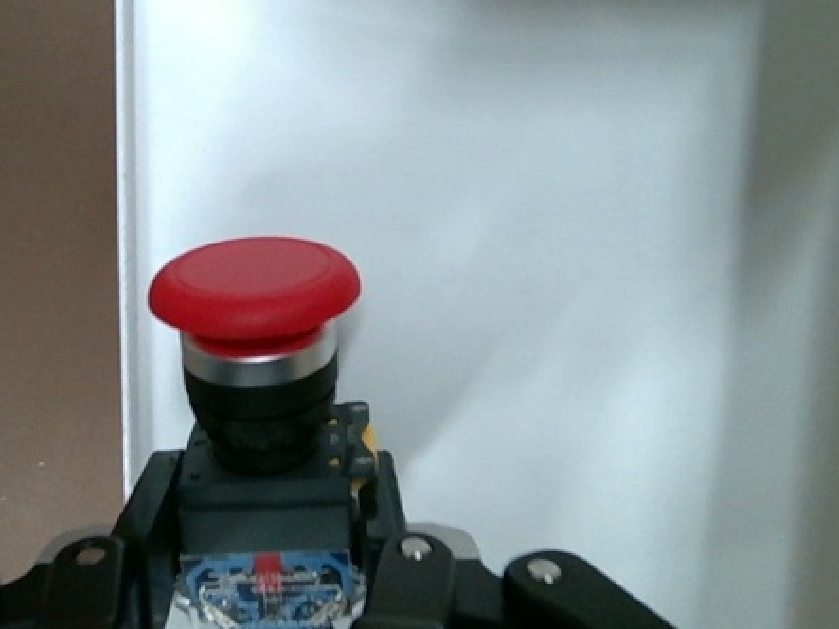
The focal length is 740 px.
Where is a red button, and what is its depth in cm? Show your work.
Position in the image: (249, 296)
Opposite edges: (148, 296), (357, 296)
Apparent size = 357 − 148 = 209 px
Real size ≈ 3.9 cm
Depth = focal length × real size / apparent size = 740 × 3.9 / 209 = 13.8 cm
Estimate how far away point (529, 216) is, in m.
0.19
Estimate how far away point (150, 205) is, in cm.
18.7
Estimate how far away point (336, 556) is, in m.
0.14
